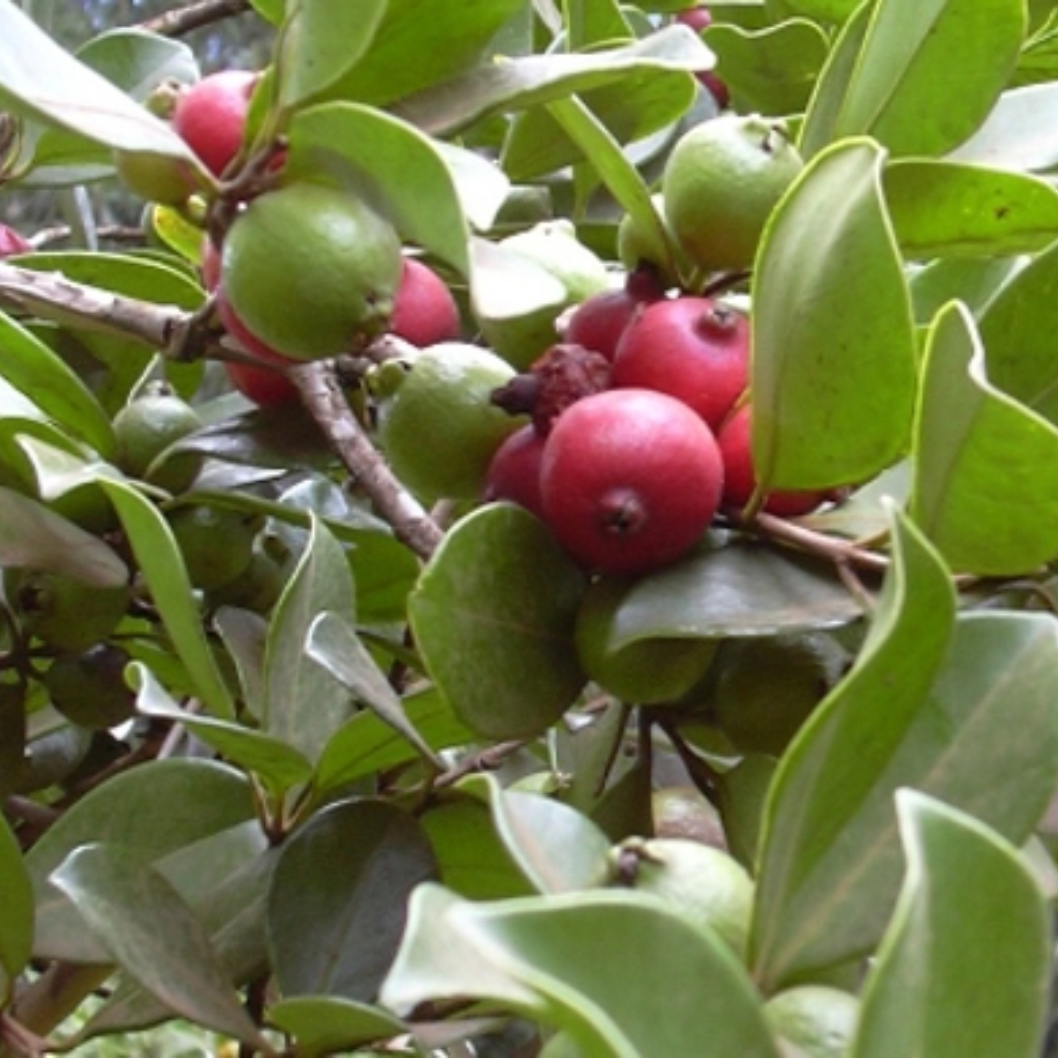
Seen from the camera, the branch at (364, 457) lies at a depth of 20.3 inches.
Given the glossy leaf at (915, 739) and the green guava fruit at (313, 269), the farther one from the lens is the green guava fruit.
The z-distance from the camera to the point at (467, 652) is 17.2 inches.
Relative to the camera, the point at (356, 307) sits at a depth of 17.9 inches.
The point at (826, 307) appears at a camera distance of 16.4 inches.
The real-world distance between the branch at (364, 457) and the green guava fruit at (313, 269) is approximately 2.8 inches.
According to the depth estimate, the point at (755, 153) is 18.7 inches from the camera.
